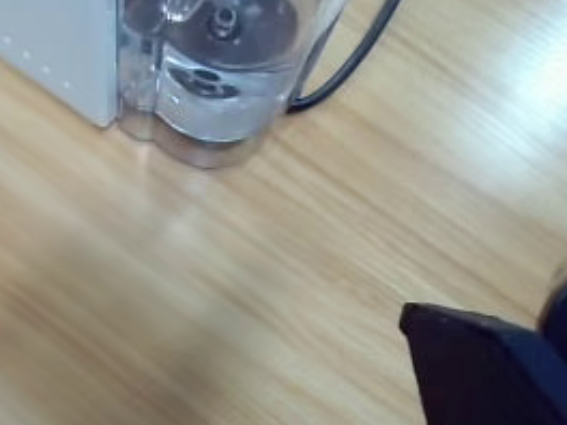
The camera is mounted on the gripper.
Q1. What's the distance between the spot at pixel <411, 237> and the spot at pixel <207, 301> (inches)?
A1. 4.3 inches

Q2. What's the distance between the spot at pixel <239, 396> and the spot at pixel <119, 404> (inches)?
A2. 2.2 inches

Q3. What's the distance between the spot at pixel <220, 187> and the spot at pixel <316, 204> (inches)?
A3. 1.9 inches

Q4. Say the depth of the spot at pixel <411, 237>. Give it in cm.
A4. 34.2 centimeters

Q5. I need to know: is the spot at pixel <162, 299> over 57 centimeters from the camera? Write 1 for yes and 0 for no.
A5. 0

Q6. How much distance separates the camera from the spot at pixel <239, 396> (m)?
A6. 0.288 meters

